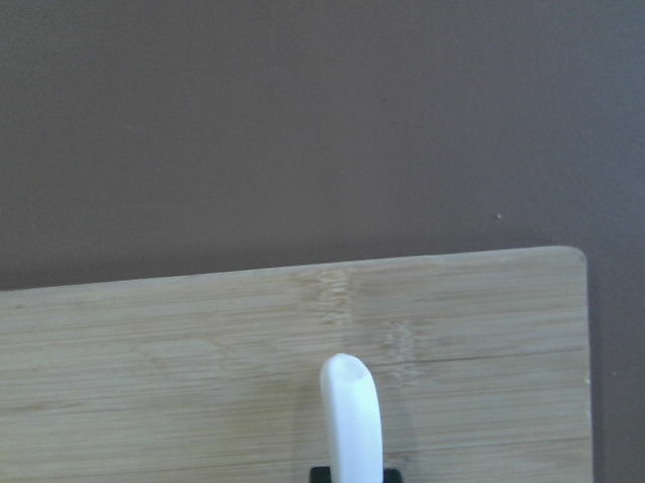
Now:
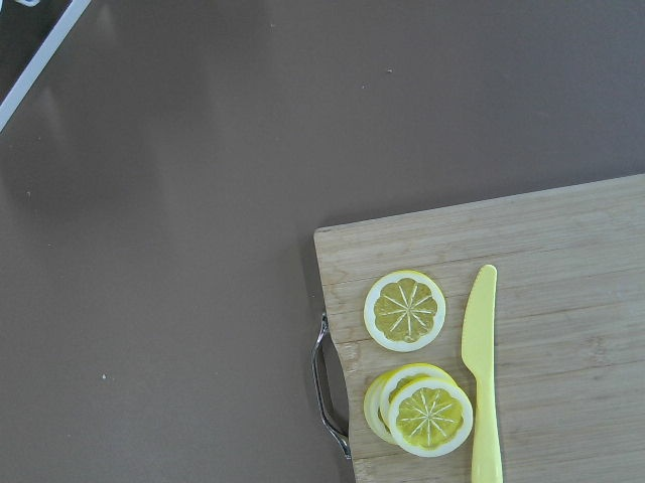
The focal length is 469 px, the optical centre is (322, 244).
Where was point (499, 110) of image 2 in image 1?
[42, 113]
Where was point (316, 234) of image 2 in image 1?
out of view
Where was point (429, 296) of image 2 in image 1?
out of view
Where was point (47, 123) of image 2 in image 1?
out of view
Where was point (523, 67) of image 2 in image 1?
[92, 33]
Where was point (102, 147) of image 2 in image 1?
out of view
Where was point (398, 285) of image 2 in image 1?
out of view
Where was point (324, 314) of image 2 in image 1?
out of view
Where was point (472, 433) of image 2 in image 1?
out of view
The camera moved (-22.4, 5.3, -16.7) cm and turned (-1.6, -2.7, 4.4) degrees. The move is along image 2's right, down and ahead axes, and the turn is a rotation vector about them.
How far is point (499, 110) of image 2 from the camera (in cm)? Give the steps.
In image 1: (42, 113)
Lens distortion: small
Without the rotation = (42, 113) rotated by (1.6, 2.7, -4.4) degrees = (60, 123)
Shift in x = 60 − 499 = -439 px
Pixels from centre = 60 − 322 = -262 px
Depth = (focal length × move right − pixels from centre × move ahead) / shift = (469 × (-22.4) − (-262) × (-16.7)) / (-439) = (-10505.6 − 4375.4) / (-439) = -14881 / (-439) = 33.9 cm
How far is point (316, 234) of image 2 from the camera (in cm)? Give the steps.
In image 1: out of view, so can't triangulate
Depth by eye ≈ 33.8 cm
